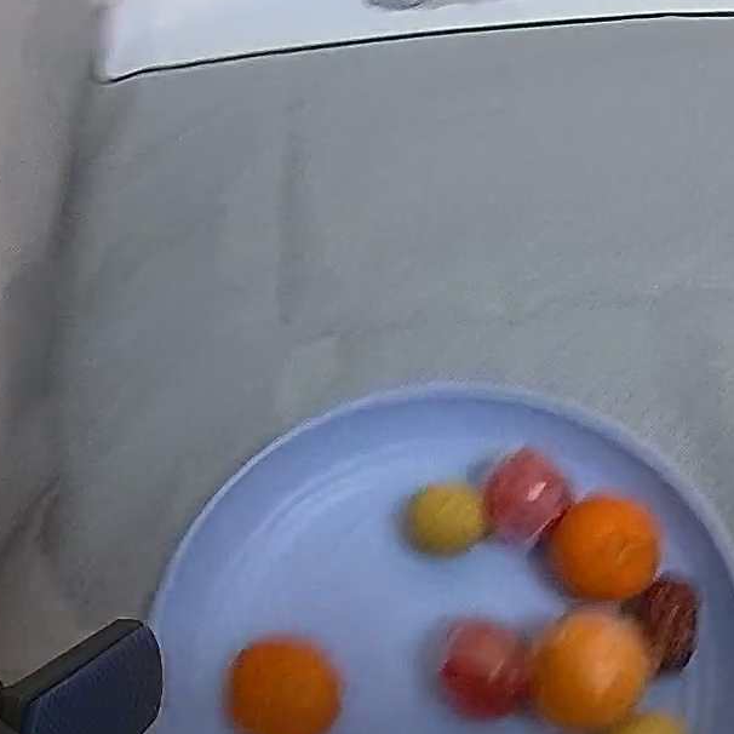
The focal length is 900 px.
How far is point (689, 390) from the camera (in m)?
0.35
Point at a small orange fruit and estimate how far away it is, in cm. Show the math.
Position in the image: (590, 660)
Edges: (533, 669), (651, 669)
Apparent size = 651 − 533 = 118 px
True size ≈ 3.6 cm
Depth = focal length × true size ÷ apparent size = 900 × 3.6 ÷ 118 = 27.5 cm
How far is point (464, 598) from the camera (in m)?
0.30
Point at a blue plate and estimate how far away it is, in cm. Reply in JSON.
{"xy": [300, 545], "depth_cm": 31.3}
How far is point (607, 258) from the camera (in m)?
0.39
